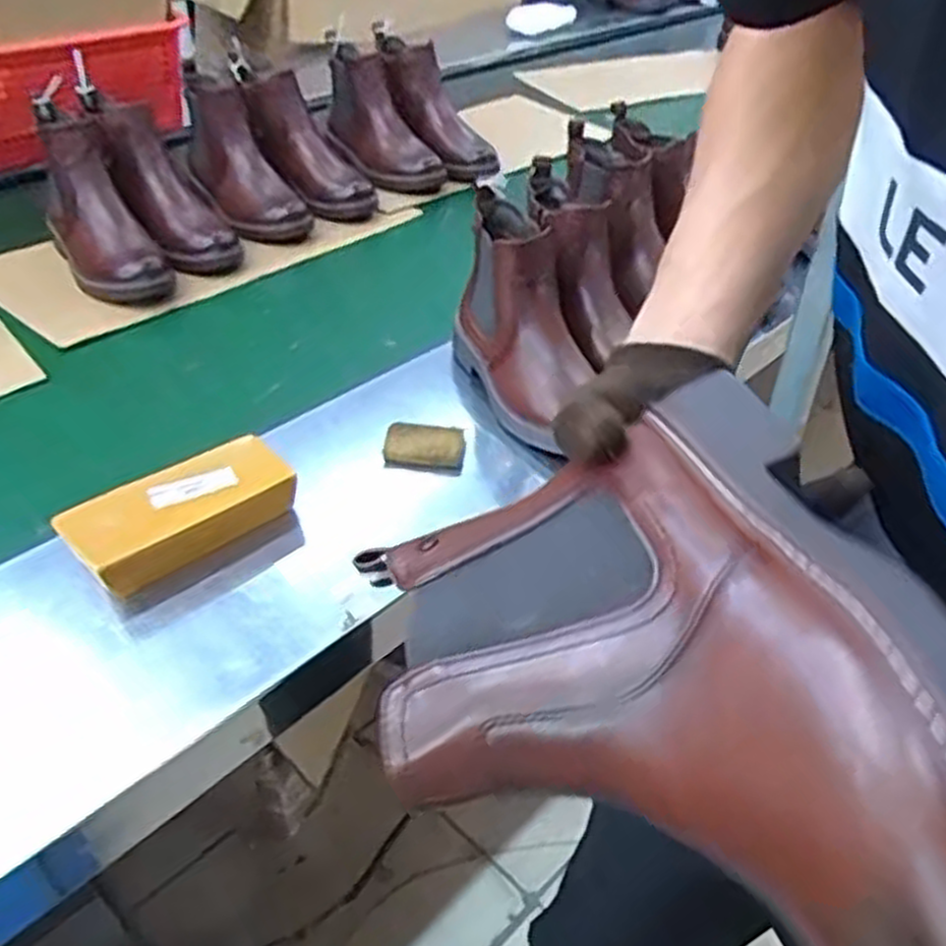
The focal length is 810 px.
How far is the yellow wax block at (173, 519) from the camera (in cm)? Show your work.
Edges: (82, 563), (285, 461)
Actual size: about 17.4 cm
Apparent size = sqrt((285 - 82)^2 + (563 - 461)^2) = 227 px
Distance = focal length * actual size / apparent size = 810 * 17.4 / 227 = 62.1 cm
